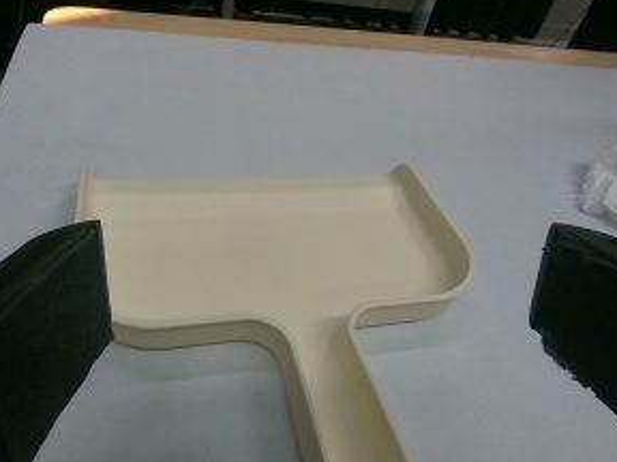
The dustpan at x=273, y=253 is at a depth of 22 centimeters.
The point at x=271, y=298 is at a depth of 20 centimeters.
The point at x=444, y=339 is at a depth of 20 centimeters.
